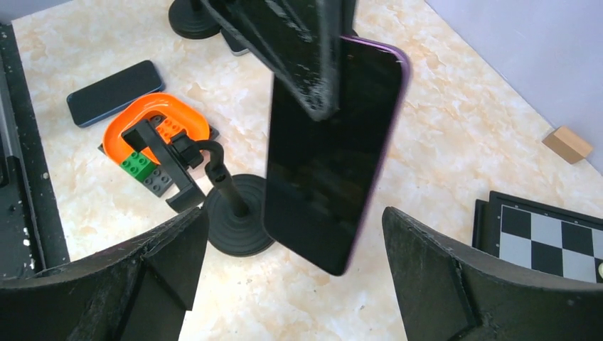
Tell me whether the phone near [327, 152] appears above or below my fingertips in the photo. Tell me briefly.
In the photo, the phone near [327, 152] is above the fingertips.

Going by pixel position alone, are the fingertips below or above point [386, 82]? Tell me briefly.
In the picture, the fingertips are below point [386, 82].

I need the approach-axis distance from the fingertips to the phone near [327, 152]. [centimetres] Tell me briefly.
Close to 3.6 cm.

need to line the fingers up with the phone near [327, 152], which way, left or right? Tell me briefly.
Easy: right.

